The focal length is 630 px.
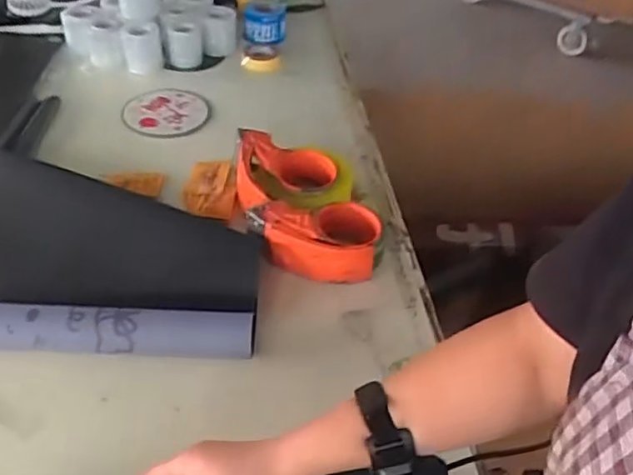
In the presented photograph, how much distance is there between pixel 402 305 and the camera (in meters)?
0.735

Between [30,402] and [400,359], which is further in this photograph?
[400,359]

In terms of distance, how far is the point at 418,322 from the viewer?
2.357 ft

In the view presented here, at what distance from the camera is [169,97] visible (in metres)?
1.070

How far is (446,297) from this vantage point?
4.979ft

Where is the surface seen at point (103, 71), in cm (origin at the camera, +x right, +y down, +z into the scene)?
(-38.3, -29.9, 114.1)

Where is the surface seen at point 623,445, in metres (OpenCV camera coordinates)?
(0.135, 0.091, 0.279)

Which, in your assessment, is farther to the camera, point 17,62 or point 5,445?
point 17,62

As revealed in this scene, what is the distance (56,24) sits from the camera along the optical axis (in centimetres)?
118.7

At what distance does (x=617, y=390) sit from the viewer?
0.296 m

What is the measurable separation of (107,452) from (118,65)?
0.756 metres

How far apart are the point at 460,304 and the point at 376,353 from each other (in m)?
0.883

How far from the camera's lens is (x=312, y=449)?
1.626ft

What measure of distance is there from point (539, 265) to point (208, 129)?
0.687 m

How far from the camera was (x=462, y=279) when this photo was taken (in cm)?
152.6

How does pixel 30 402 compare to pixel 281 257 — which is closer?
pixel 30 402

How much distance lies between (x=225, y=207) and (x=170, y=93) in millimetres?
329

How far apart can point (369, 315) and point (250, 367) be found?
15.0cm

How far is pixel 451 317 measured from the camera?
151.5cm

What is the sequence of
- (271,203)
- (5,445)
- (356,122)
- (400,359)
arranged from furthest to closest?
(356,122) → (271,203) → (400,359) → (5,445)

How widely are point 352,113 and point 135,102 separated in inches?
14.38

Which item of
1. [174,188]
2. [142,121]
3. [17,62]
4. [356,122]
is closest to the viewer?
[174,188]

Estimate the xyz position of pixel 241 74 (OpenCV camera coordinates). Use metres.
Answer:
(-0.135, -0.292, 1.139)
